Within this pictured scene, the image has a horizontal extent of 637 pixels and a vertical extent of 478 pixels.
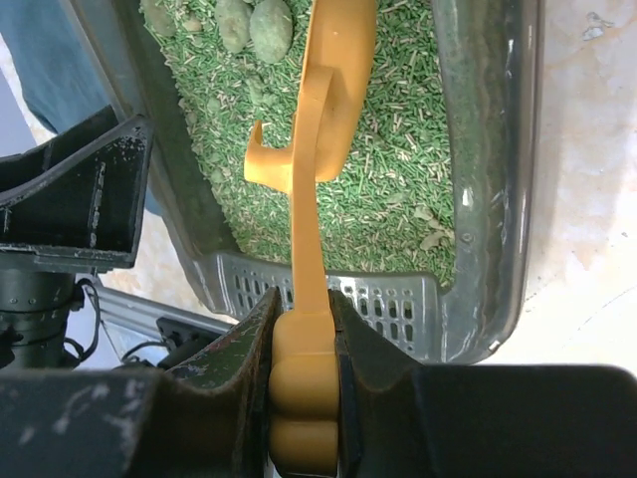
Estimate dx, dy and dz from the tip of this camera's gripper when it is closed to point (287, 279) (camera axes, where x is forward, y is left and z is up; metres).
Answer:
(0.132, 0.019, -0.006)

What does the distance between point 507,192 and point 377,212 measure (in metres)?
0.102

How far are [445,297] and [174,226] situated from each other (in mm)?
206

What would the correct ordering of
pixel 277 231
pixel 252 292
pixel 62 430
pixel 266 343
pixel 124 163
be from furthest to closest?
pixel 277 231
pixel 252 292
pixel 124 163
pixel 266 343
pixel 62 430

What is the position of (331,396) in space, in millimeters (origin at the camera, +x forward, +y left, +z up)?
(88, -3, -35)

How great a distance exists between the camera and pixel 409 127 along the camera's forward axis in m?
0.227

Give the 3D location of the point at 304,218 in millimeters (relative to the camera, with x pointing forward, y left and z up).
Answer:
(130, 5, 8)

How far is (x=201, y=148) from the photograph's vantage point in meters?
0.319

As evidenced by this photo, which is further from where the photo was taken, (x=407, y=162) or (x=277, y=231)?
(x=277, y=231)

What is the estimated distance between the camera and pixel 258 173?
0.165 metres

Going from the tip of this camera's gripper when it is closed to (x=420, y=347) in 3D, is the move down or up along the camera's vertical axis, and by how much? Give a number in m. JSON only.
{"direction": "down", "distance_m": 0.043}

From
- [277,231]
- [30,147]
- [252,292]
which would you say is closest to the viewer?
[252,292]

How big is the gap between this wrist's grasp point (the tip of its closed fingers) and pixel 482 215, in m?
0.088

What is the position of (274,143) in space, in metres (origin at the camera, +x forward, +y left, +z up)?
(0.277, 0.031, 0.070)

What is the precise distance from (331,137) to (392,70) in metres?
0.080

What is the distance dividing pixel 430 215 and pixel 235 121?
0.519 ft

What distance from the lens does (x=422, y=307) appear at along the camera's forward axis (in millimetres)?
224

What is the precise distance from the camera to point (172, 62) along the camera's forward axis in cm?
29.0

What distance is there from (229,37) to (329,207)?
0.134 m

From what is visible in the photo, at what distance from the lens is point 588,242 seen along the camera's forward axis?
0.759 ft

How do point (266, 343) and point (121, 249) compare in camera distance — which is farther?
point (121, 249)

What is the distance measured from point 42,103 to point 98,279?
0.327m

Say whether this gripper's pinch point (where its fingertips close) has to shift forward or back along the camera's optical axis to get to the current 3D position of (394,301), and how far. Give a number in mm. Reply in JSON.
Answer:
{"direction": "forward", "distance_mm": 87}

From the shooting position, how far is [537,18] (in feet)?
0.504

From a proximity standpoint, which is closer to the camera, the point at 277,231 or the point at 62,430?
the point at 62,430

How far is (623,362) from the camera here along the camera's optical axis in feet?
0.825

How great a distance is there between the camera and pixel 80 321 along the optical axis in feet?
2.264
